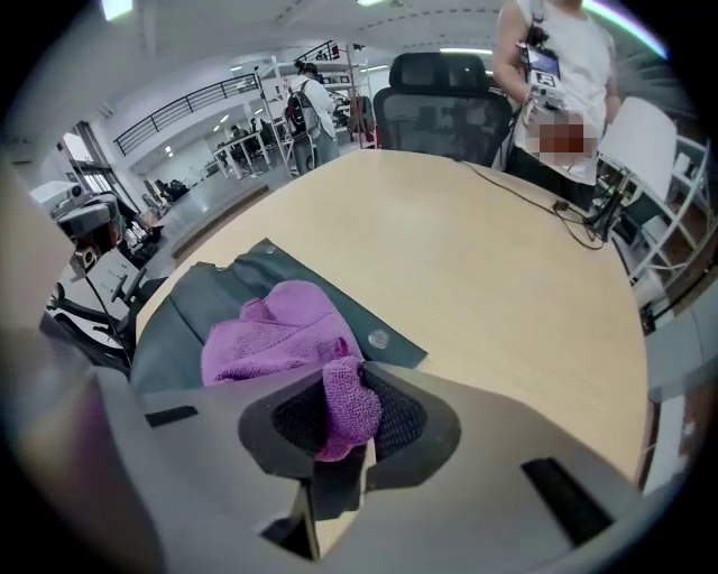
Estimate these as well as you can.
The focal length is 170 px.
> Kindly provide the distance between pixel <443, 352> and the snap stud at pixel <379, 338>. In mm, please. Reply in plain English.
Around 65 millimetres, point to point.
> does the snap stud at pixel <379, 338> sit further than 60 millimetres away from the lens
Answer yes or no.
Yes
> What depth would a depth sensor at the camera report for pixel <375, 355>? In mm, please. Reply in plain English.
Approximately 145 millimetres.
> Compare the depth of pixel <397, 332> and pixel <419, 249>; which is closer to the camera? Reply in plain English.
It's pixel <397, 332>.
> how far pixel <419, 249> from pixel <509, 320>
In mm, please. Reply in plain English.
About 148 millimetres apart.
